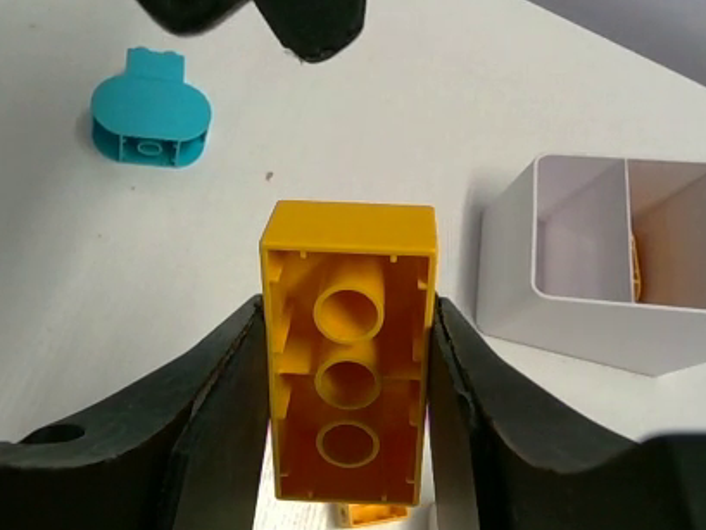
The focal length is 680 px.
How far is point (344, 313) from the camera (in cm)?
12.8
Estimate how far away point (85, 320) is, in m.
0.344
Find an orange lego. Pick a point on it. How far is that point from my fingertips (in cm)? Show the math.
Where the fingertips would meet: pixel (351, 313), depth: about 14.9 cm
Orange lego: pixel (347, 270), depth: about 12.5 cm
Ahead = object depth - fingertip depth = 12.5 - 14.9 = -2.4 cm
Right of the fingertips: about 0.0 cm
Down from the fingertips: about -1.1 cm
Straight-line distance = sqrt(ahead^2 + right^2 + down^2) = sqrt((-2.4)^2 + 0.0^2 + (-1.1)^2) = 2.6 cm
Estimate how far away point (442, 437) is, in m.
0.114
